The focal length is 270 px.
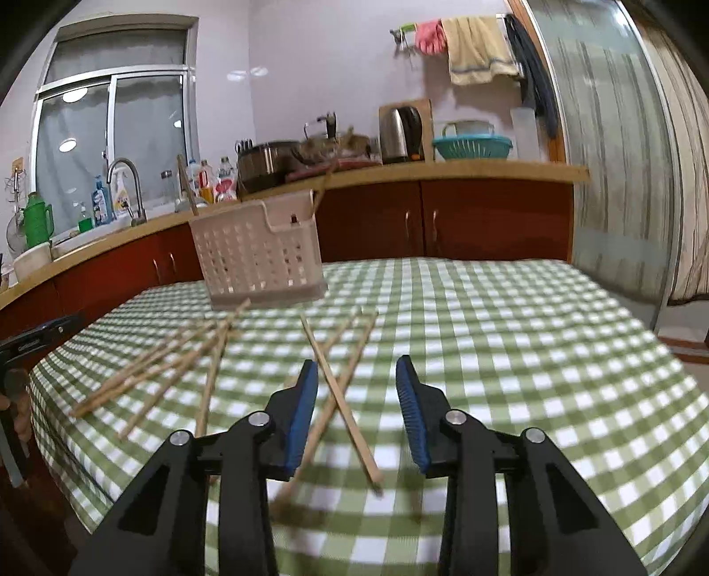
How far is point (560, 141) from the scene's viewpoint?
689 millimetres

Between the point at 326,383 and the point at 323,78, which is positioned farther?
the point at 323,78

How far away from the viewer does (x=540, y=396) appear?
15.3 centimetres

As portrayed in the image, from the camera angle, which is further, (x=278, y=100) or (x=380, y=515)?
(x=278, y=100)

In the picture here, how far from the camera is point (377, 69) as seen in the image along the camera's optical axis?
38.27 inches

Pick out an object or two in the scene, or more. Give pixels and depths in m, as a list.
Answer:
- basket (262,253): 0.340 m

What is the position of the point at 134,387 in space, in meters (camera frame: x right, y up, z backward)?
(-0.238, -0.095, -0.208)

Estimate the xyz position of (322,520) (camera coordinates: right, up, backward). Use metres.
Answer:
(-0.017, -0.111, -0.102)

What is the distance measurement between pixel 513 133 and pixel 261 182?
1.084m

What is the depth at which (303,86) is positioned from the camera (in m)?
1.202

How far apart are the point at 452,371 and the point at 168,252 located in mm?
929

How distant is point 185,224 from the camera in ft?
2.606

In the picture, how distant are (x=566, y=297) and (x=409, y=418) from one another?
320 millimetres

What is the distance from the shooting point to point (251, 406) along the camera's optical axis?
18.8 cm

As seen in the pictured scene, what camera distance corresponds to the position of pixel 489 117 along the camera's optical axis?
83.8 cm

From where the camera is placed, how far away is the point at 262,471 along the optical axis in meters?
0.062

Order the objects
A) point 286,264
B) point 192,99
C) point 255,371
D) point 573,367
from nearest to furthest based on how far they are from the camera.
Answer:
point 573,367 < point 255,371 < point 286,264 < point 192,99

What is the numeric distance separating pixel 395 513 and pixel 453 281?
0.322m
